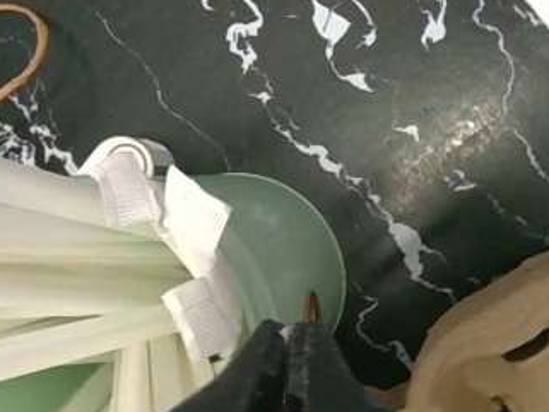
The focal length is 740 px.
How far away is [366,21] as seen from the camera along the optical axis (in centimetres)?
34.6

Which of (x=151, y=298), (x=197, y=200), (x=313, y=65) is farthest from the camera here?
(x=313, y=65)

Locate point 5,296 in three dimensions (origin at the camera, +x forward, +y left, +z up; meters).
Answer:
(0.184, 0.065, -0.022)

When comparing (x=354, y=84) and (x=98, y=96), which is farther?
(x=98, y=96)

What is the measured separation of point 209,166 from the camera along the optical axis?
14.42 inches

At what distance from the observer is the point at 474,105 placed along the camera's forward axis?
33.6 cm

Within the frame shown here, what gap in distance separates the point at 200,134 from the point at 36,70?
0.300ft

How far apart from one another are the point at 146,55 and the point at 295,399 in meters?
0.296

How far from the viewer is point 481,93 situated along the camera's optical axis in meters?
0.335

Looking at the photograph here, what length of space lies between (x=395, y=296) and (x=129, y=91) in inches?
6.48

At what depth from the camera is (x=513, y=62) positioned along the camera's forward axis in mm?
332

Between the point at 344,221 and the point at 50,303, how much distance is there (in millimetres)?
182

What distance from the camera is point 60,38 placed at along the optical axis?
1.253ft

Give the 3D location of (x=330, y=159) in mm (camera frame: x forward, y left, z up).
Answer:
(353, -27, 21)

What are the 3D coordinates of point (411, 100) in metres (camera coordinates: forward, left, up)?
(0.343, -0.064, 0.049)

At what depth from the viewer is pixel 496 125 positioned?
1.097ft

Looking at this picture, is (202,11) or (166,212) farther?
(202,11)

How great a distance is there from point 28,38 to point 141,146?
0.086 m

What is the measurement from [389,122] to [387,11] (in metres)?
0.051

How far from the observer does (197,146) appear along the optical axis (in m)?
0.368

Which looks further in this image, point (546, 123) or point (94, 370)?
point (546, 123)

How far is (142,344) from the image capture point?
0.718ft

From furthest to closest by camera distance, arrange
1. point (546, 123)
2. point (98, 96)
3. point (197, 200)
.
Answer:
point (98, 96), point (546, 123), point (197, 200)
